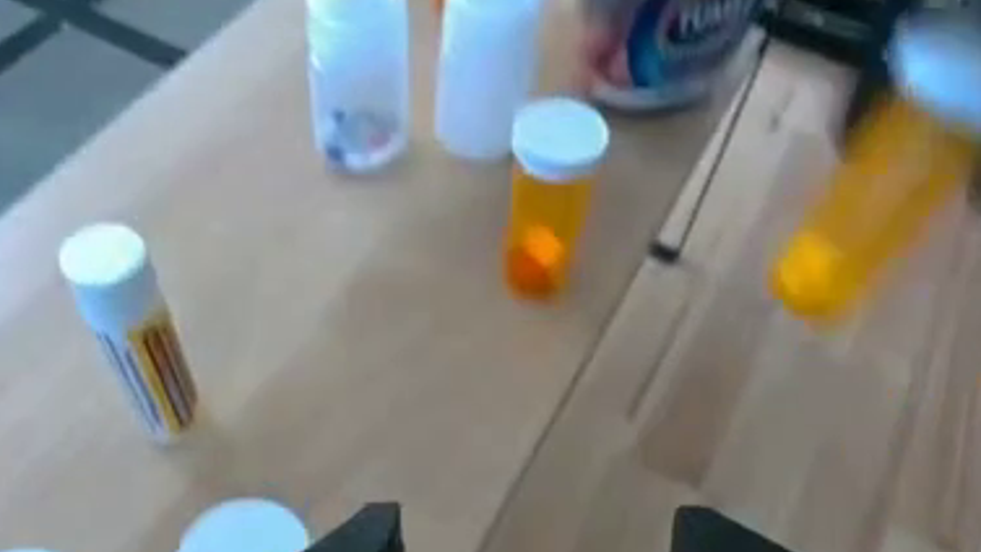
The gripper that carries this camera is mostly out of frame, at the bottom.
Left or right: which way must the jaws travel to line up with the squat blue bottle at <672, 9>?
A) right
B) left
A
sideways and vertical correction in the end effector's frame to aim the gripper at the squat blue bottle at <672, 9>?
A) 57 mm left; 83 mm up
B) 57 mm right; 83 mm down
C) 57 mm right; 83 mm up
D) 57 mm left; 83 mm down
C
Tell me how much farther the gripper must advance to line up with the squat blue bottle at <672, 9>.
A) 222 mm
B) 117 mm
A
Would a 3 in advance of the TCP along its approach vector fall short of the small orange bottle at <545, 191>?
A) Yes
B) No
A
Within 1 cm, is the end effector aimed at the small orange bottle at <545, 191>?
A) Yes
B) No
B
